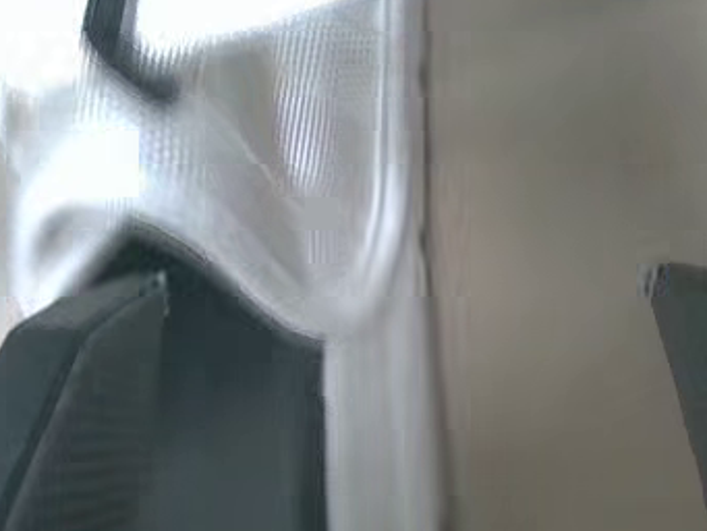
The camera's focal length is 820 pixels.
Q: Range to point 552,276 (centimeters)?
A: Around 13 cm
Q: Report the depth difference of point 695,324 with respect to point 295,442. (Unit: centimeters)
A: Around -4 cm
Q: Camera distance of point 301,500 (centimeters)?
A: Around 13 cm
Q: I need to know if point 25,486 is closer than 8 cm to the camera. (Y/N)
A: Y
